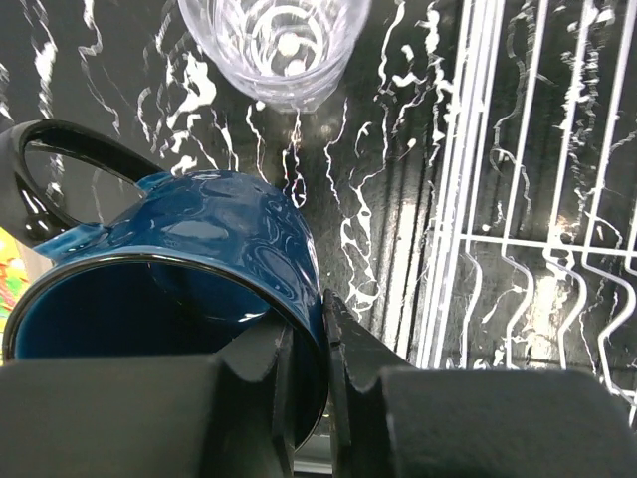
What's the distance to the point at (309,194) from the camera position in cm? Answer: I'd say 31 centimetres.
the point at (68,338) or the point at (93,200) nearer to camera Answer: Should be the point at (68,338).
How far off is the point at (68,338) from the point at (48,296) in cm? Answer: I'd say 2 centimetres.
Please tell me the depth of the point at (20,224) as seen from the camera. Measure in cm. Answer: Looks like 9 centimetres.
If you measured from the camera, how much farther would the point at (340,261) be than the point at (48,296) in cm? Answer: Estimated 21 centimetres.
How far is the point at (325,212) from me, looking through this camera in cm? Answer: 31 centimetres or so.
